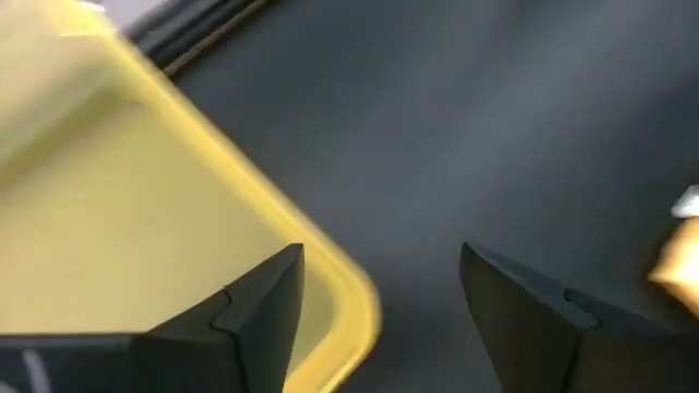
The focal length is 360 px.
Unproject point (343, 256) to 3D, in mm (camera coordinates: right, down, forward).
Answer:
(-3, 30, 175)

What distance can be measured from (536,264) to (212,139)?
7.18 inches

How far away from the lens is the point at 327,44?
0.21m

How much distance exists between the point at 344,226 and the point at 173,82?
126 mm

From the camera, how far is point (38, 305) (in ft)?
0.55

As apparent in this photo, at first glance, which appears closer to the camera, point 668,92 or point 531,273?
point 531,273

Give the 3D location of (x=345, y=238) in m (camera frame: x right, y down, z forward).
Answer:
(-0.002, 0.021, 0.179)

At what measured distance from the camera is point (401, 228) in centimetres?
18.2

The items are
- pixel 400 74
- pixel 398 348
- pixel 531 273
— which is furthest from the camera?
pixel 400 74

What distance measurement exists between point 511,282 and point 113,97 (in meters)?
0.21

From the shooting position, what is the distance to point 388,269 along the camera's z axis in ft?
0.58

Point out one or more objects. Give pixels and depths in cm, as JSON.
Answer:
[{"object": "yellow-green tray", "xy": [132, 207], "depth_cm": 18.2}]

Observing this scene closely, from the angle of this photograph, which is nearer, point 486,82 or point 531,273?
point 531,273

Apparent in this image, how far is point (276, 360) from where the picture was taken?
0.260 ft

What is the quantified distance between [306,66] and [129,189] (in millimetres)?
117

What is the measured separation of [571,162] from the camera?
196 millimetres

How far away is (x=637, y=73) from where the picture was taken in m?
0.21

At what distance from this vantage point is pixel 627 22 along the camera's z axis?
0.733 feet
